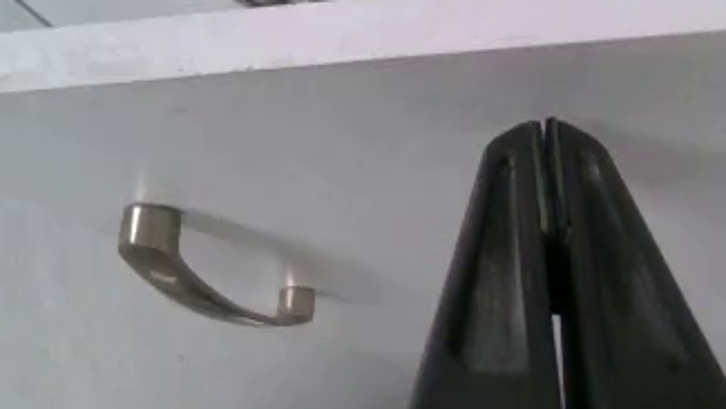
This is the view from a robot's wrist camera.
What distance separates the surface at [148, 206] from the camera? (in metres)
0.237 metres from the camera.

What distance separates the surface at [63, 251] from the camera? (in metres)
1.178 metres from the camera.

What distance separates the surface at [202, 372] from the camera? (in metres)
1.065 metres from the camera.

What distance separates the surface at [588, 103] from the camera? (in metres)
0.155 metres from the camera.

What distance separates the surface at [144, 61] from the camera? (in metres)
0.166 metres from the camera.

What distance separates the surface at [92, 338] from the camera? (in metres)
1.133 metres from the camera.

